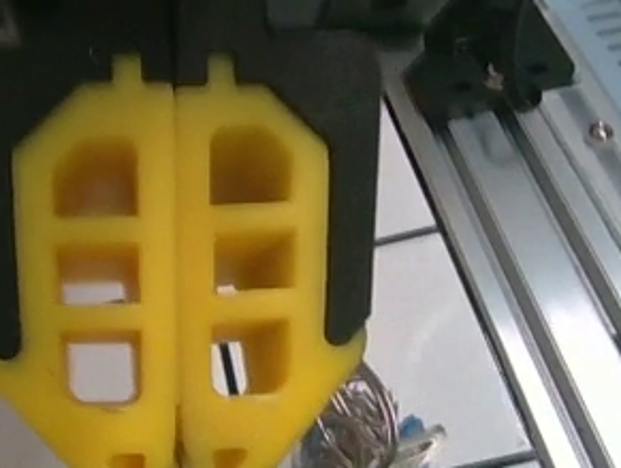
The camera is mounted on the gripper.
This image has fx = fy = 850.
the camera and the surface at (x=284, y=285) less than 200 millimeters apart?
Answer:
Yes.
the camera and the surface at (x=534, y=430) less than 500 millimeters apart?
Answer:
Yes.
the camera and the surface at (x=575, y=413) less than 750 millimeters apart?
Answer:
Yes.
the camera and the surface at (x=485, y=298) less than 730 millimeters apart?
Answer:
Yes.
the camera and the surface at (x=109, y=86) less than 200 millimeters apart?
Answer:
Yes.
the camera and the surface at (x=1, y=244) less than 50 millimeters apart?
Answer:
No.
